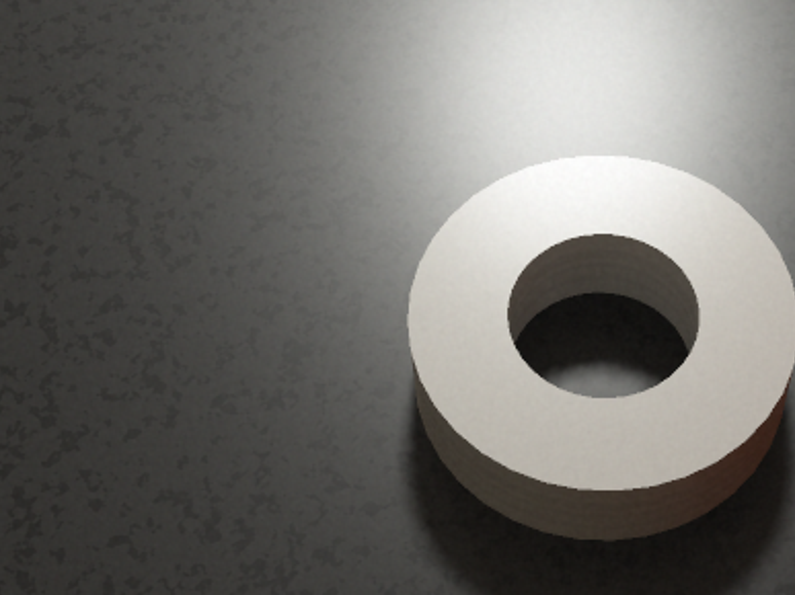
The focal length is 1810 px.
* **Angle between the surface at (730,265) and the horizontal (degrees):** 0
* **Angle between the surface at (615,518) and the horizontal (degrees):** 90
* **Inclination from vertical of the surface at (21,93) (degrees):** 90
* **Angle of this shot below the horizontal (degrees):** 58
